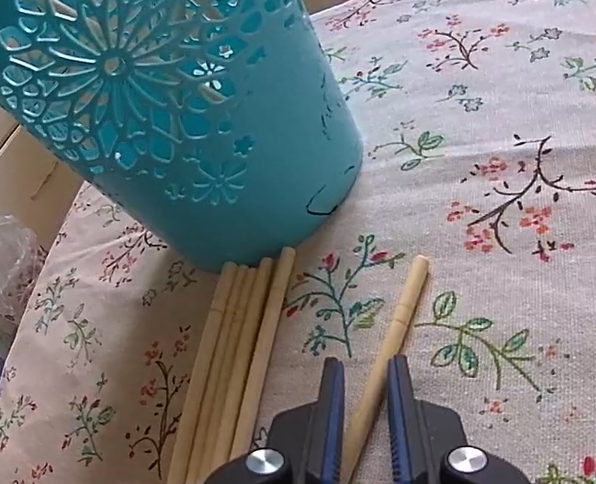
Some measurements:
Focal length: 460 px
### Locate a single chopstick with one point.
(406, 306)

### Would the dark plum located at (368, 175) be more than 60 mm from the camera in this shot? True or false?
This photo doesn't show any dark plum.

### Is it more than 300 mm from the camera to the teal cut-out basket located at (142, 75)? True or false?
false

